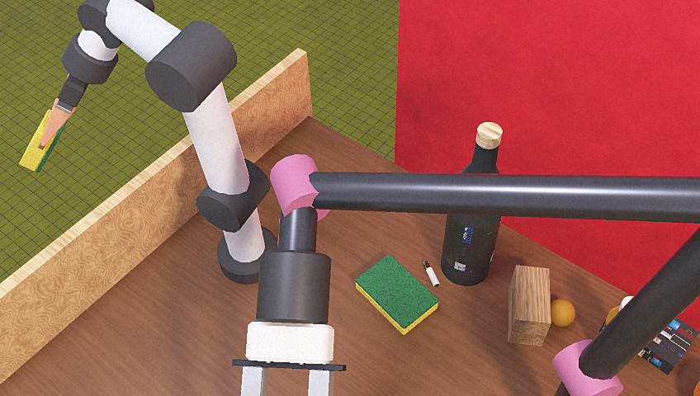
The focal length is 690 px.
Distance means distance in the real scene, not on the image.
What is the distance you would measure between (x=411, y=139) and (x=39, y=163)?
86.3cm

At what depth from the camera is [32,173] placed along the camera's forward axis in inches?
91.37

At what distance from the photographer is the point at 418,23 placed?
4.644 ft

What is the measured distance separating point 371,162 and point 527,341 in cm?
41.4

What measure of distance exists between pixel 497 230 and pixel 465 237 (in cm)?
4.7

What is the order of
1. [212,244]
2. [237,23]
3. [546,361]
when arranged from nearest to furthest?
1. [546,361]
2. [212,244]
3. [237,23]

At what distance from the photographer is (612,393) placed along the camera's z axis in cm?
73.8

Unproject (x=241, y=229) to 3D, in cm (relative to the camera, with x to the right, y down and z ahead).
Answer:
(-15.5, 4.5, 99.2)

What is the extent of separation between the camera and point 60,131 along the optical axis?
43.61 inches

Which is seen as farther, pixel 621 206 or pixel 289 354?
pixel 289 354

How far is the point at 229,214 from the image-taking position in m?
0.935

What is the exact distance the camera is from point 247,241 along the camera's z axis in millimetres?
1017

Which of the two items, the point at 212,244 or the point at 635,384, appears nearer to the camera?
the point at 635,384

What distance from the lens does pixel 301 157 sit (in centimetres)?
74.2

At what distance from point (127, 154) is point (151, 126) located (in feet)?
0.473

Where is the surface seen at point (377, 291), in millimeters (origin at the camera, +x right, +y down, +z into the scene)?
(41, 139, 1031)

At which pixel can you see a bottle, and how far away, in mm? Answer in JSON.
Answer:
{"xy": [473, 231], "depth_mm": 949}

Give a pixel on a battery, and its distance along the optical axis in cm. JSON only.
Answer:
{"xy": [431, 274], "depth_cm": 106.3}

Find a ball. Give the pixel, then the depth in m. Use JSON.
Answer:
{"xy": [562, 313], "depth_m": 0.985}

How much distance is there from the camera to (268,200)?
1177 millimetres

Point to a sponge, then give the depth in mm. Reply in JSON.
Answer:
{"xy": [38, 154], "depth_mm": 1114}
